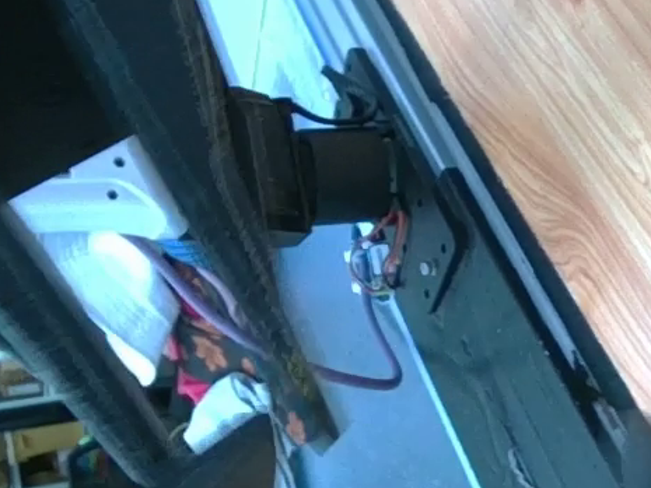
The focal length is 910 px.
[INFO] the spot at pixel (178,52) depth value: 13.4cm
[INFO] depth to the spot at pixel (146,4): 13.1cm
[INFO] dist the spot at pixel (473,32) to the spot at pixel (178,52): 39.9cm
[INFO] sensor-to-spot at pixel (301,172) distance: 57.6cm
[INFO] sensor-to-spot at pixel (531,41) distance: 45.2cm
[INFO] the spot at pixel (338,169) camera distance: 57.9cm
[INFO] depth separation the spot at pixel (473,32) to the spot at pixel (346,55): 18.0cm
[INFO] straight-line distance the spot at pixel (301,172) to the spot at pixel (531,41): 18.0cm
